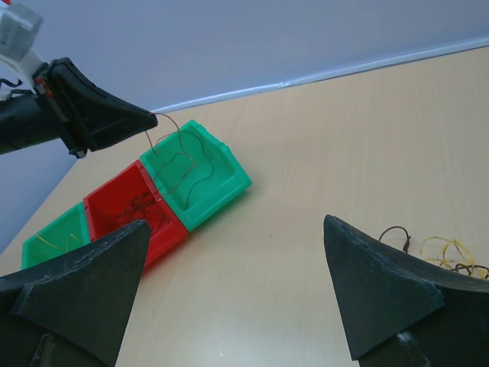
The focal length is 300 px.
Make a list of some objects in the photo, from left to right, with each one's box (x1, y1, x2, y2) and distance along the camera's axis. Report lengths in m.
green plastic bin: [21, 203, 90, 269]; 0.533 m
red plastic bin: [83, 161, 189, 267]; 0.554 m
green plastic bin: [141, 121, 251, 231]; 0.569 m
yellow wire: [419, 236, 485, 278]; 0.299 m
black wire: [451, 263, 489, 280]; 0.299 m

